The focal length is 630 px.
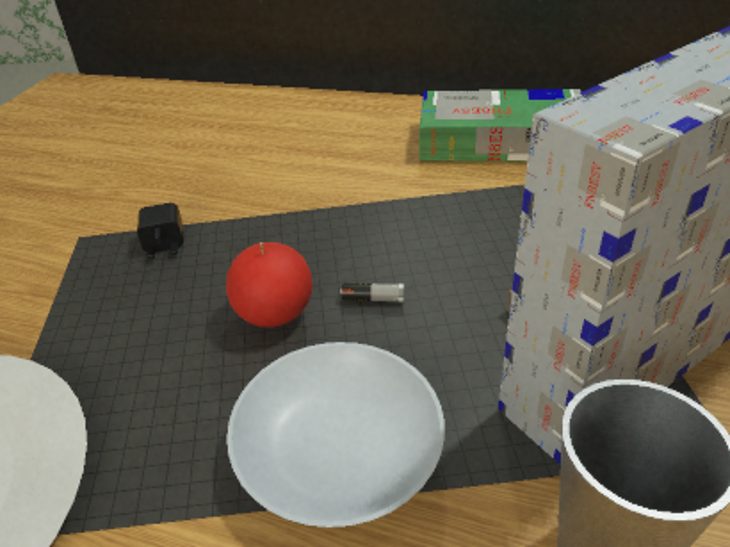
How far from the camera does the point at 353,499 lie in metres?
0.382

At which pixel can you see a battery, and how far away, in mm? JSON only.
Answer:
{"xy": [373, 293], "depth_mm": 510}

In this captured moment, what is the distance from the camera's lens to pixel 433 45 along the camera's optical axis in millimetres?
827

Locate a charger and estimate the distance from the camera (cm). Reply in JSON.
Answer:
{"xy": [161, 228], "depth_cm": 57.0}

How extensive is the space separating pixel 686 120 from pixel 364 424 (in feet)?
0.856

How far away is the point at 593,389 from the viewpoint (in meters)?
0.318

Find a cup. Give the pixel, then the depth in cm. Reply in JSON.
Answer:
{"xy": [645, 469], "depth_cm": 34.5}

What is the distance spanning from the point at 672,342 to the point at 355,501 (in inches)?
8.48

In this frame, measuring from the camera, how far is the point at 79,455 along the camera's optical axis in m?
0.402

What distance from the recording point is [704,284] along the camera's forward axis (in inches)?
15.02

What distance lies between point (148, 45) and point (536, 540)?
2.916ft

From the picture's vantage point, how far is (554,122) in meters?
0.285

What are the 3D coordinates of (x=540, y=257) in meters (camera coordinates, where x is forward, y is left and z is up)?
(0.332, -0.090, 0.009)

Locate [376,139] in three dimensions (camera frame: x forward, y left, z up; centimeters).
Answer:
(72.8, -1.2, 15.6)

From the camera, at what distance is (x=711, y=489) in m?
0.301

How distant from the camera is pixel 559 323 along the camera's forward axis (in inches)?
13.49
